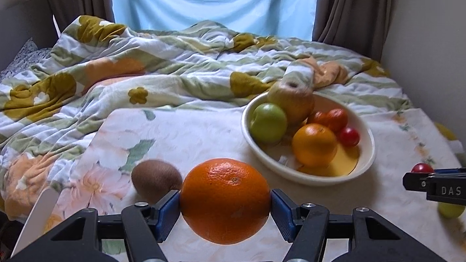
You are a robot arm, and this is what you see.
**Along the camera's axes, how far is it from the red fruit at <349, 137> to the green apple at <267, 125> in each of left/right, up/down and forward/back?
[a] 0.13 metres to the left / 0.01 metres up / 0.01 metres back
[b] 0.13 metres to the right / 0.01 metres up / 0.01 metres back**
[a] 0.13 metres to the left / 0.01 metres up / 0.01 metres back

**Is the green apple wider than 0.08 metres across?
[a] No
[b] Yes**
[a] No

